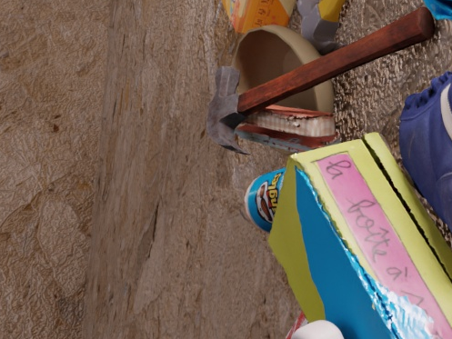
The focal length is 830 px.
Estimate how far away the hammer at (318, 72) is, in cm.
83.0
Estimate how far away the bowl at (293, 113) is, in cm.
95.0
